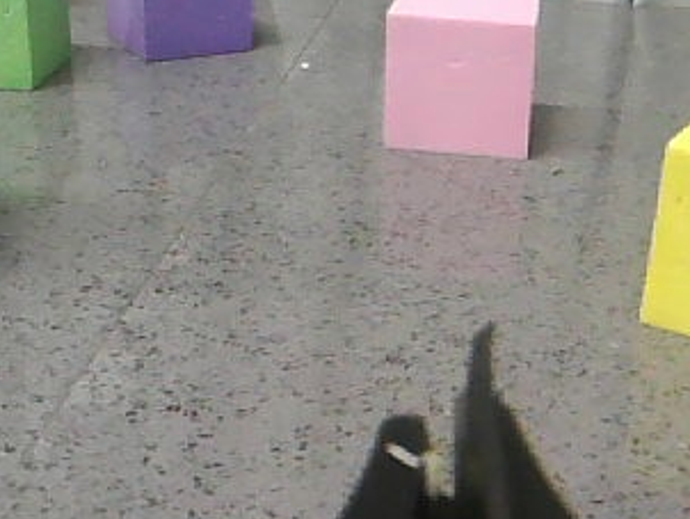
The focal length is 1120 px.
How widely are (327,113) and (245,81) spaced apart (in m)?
0.064

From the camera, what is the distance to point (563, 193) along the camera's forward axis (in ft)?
1.452

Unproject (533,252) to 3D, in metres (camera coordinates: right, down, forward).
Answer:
(0.066, -0.002, 0.393)

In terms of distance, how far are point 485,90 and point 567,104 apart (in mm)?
98

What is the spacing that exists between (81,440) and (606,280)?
178mm

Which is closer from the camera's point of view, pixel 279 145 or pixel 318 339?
pixel 318 339

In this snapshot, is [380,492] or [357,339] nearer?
[380,492]

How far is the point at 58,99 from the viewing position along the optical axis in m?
0.526

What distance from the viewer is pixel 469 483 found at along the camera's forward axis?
0.320 ft

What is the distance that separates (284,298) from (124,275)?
0.177ft

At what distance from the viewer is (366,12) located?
0.699 metres

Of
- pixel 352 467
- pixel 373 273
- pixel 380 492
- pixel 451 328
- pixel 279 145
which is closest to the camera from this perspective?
pixel 380 492

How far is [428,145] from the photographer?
47.9 centimetres

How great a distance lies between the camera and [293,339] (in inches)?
13.27

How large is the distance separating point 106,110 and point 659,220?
0.912 ft

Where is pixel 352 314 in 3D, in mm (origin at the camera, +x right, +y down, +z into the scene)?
(3, 17, 350)

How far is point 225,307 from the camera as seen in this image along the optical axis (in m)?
0.354

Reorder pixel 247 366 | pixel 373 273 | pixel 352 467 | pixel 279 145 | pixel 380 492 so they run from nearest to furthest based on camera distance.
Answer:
pixel 380 492 → pixel 352 467 → pixel 247 366 → pixel 373 273 → pixel 279 145

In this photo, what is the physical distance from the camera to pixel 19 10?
0.519m

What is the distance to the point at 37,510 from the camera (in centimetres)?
26.8

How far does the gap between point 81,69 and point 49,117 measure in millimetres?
75

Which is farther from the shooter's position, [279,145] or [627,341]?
[279,145]

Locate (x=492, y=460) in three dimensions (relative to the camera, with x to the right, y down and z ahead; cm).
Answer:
(1.3, 1.8, 10.0)
